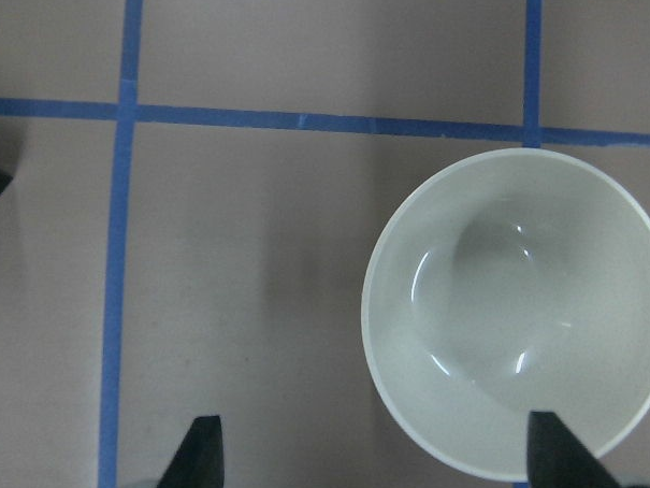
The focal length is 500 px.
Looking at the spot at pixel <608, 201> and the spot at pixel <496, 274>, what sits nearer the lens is the spot at pixel <608, 201>.
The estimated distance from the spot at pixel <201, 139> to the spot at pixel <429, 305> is 159 mm.
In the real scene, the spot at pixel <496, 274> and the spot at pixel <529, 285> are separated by 20 mm, point to point.
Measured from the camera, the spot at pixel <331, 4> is 283 mm away.
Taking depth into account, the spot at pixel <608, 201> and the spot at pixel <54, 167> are 283 mm apart.
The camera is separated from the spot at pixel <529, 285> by 289 mm.
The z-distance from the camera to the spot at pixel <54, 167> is 269 mm.
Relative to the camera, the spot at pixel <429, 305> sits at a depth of 286 mm.
